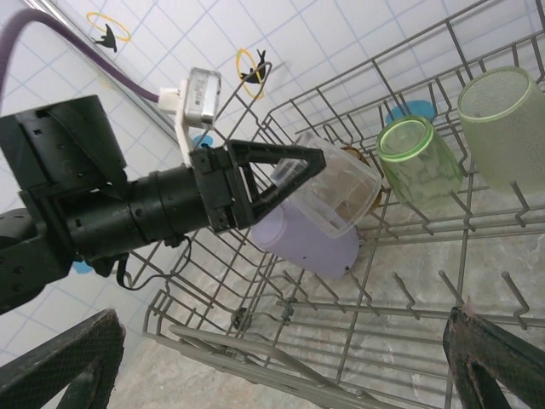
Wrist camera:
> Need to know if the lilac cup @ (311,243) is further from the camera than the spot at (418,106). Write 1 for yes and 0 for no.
0
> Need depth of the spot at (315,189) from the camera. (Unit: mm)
Roughly 293mm from the viewpoint.
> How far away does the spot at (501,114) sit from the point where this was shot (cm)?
Estimated at 27.1cm.
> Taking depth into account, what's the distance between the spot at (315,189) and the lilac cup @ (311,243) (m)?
That's roughly 0.115m.
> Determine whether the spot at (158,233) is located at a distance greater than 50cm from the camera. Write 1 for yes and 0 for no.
0
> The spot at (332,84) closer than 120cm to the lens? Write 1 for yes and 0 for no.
1
